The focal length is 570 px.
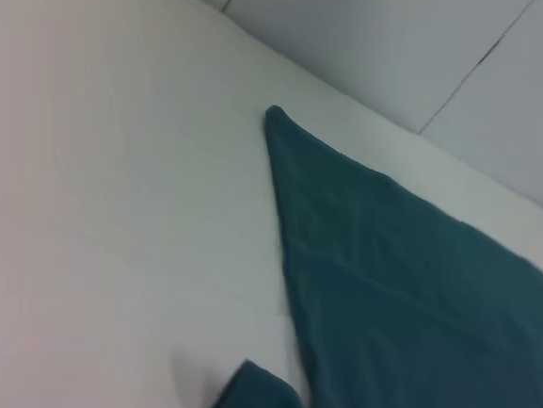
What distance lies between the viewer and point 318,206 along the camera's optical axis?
517 millimetres

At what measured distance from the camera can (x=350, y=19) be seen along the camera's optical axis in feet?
2.828

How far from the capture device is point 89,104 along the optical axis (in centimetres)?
42.4

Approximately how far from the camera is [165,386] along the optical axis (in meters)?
0.272

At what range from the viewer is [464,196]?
0.843 meters

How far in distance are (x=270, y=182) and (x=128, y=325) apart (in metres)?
0.242

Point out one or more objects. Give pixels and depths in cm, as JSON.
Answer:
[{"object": "shirt", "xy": [403, 296], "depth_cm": 48.1}]

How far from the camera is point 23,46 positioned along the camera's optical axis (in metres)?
0.430

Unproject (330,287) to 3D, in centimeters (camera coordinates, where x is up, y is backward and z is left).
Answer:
(-6.2, -42.3, -4.4)

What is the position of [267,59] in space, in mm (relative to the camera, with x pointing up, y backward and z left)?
(198, -788, 5)

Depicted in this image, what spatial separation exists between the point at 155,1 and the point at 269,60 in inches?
6.86

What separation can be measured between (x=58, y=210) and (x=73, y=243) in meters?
0.025

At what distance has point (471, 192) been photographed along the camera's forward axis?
2.896 ft

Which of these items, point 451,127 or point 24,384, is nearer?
point 24,384

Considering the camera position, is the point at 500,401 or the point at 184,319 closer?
the point at 184,319

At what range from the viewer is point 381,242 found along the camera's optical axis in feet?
1.767

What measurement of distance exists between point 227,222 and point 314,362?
0.120 m

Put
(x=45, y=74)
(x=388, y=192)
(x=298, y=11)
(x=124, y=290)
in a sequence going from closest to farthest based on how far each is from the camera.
(x=124, y=290), (x=45, y=74), (x=388, y=192), (x=298, y=11)
